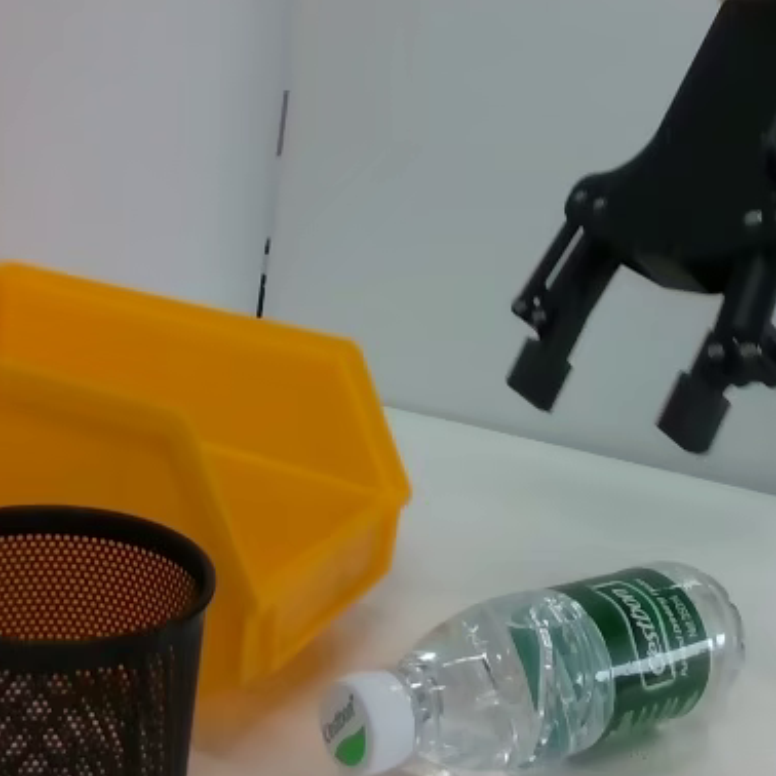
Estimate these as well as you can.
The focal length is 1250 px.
<question>What distance is there between the pen holder at <42, 684> and the yellow bin at <83, 438>?
(a) 98 millimeters (b) 43 millimeters (c) 65 millimeters (d) 147 millimeters</question>
<answer>(d) 147 millimeters</answer>
<question>Teleop here, how wide is the bottle at <553, 670> so I can set the jaws?
(a) 60 millimeters (b) 40 millimeters</question>
<answer>(a) 60 millimeters</answer>
